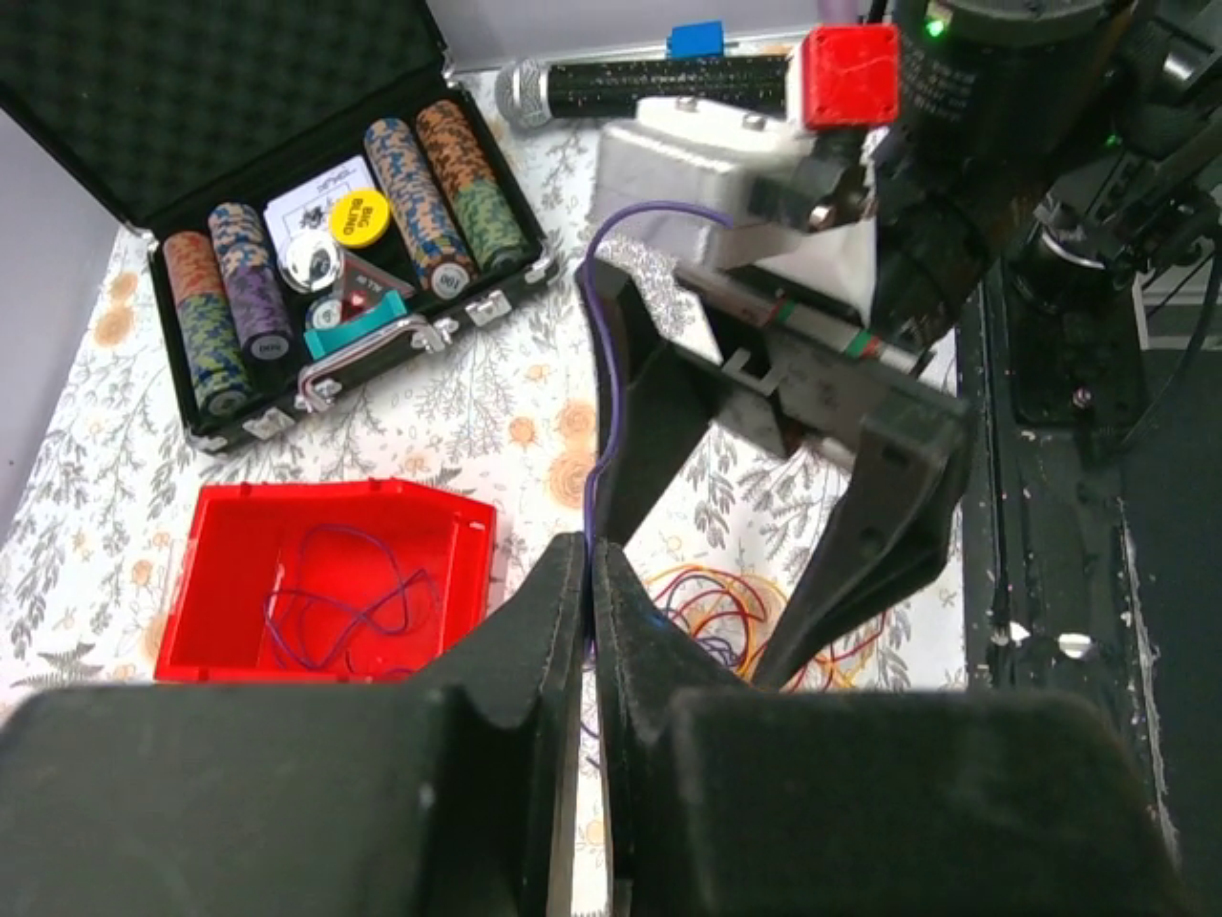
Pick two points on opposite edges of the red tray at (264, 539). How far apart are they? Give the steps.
True size ≈ 18.3 cm
Edge pixels: (180, 581), (487, 581)
Size in the image = 487 − 180 = 307 px
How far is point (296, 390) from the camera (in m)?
0.529
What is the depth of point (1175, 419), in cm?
42.8
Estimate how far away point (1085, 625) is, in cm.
40.4
